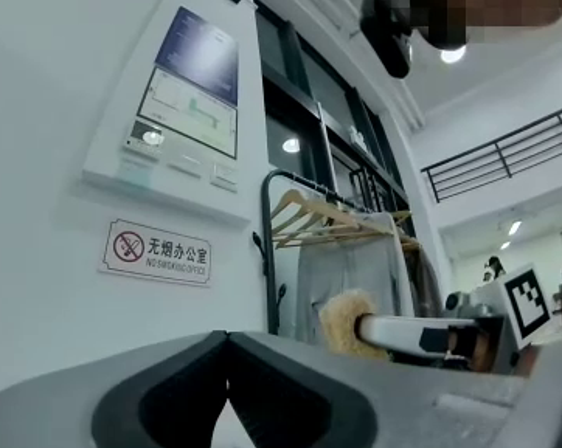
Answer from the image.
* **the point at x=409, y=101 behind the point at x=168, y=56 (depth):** 4.16 m
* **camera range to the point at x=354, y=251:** 0.88 m
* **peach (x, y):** Not in frame
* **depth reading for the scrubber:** 0.20 m
